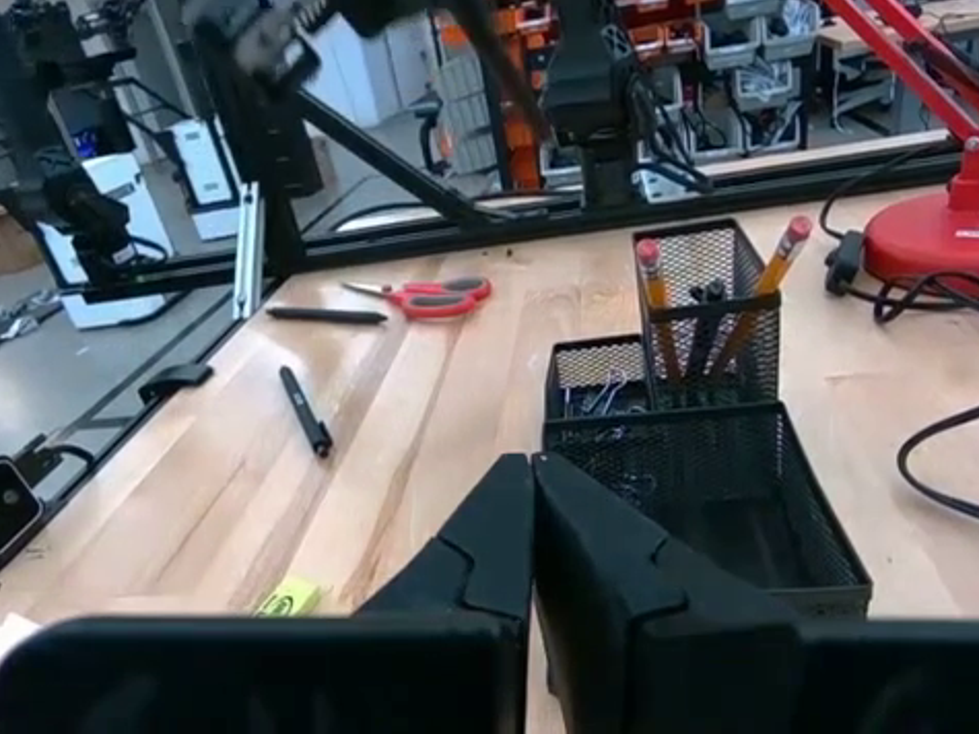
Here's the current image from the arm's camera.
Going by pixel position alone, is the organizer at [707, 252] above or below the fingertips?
In the picture, the organizer at [707, 252] is above the fingertips.

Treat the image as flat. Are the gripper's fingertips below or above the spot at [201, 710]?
The gripper's fingertips appear above the spot at [201, 710] in the image.

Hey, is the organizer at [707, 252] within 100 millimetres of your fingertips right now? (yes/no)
no

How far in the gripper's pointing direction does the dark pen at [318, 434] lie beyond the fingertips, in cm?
I'd say 29.4 centimetres.

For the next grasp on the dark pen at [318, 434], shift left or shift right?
Left, that's it.

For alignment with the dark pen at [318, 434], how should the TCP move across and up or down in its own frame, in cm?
It's 10.3 centimetres left and 13.8 centimetres down in the gripper's frame.

